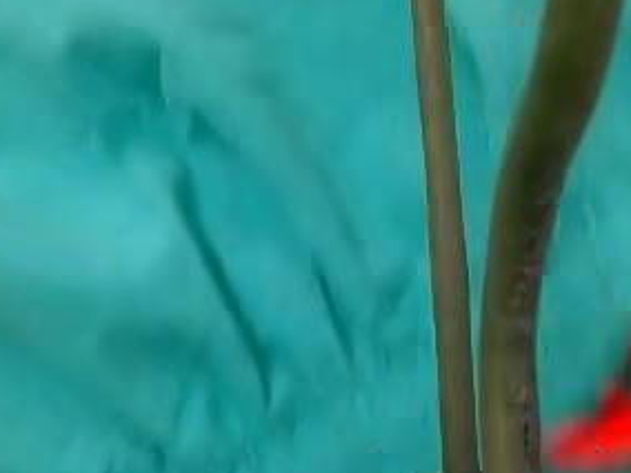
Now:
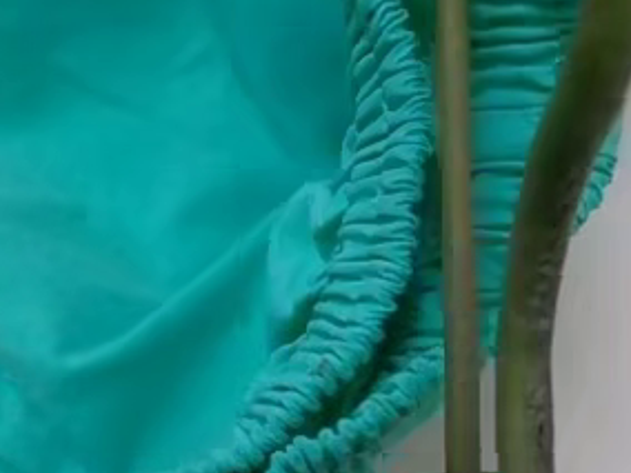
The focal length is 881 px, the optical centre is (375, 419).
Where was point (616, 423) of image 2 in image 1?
hidden
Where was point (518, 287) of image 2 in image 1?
on the gripper
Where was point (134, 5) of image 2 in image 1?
out of view
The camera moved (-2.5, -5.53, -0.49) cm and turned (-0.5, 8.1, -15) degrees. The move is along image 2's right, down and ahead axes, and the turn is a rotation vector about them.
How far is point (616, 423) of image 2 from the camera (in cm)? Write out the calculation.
Same point in image 1: hidden, so can't triangulate
Depth ≈ 16.8 cm
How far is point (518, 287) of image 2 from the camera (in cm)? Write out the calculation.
Same point in image 1: it moves with the camera, so can't triangulate
Depth ≈ 6.7 cm
